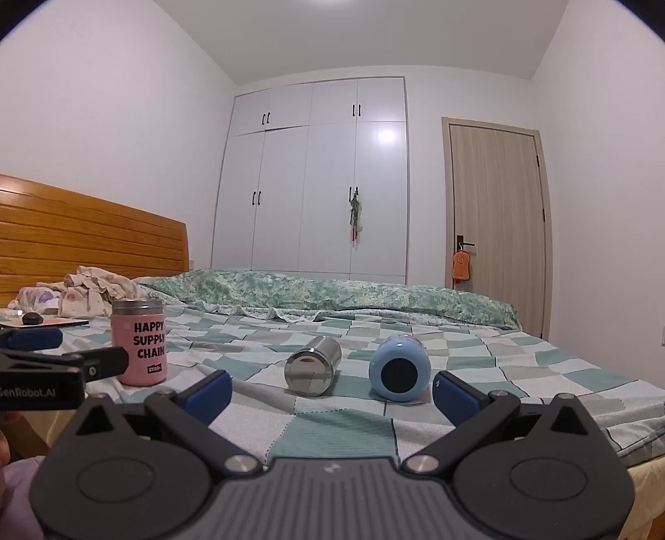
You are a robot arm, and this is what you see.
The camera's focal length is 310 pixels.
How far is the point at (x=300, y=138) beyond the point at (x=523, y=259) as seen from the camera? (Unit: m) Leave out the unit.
0.38
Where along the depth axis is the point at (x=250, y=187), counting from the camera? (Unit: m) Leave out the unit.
2.62
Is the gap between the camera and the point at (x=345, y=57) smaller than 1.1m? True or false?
false
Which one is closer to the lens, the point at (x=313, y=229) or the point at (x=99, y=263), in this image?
point at (x=99, y=263)
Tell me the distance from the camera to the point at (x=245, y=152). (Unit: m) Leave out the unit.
2.63
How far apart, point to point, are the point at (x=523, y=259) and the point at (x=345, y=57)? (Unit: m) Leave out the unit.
2.42
